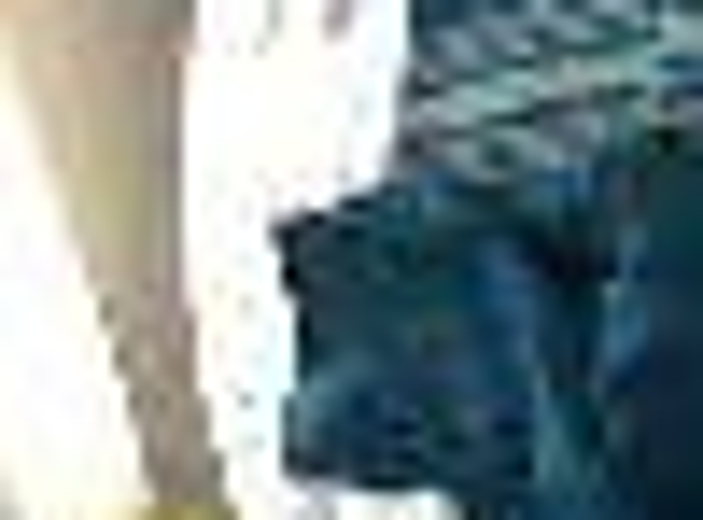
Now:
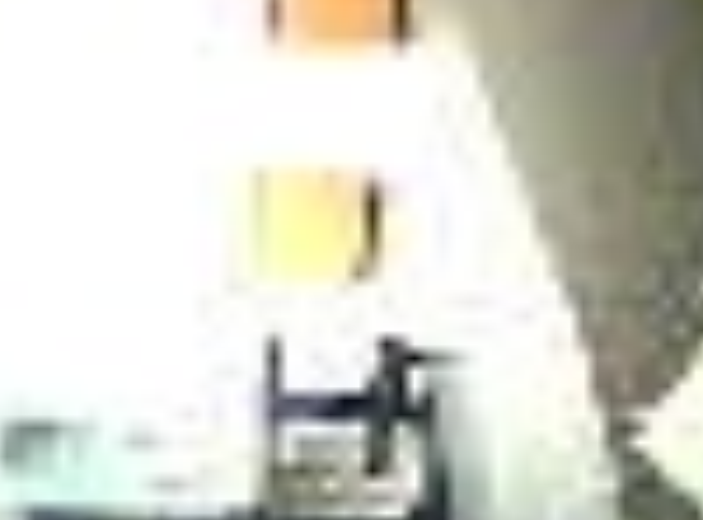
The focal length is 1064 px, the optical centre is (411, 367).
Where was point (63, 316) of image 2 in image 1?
out of view
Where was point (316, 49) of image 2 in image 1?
out of view
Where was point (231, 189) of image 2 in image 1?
out of view
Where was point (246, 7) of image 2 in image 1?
out of view
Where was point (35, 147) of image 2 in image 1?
out of view
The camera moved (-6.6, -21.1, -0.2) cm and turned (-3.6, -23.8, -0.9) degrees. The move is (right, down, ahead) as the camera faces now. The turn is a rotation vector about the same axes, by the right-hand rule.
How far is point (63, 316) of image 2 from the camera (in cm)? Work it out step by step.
Match in image 1: out of view, so can't triangulate
Depth ~ 495.7 cm
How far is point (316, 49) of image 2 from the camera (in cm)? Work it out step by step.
Match in image 1: out of view, so can't triangulate
Depth ~ 507.5 cm
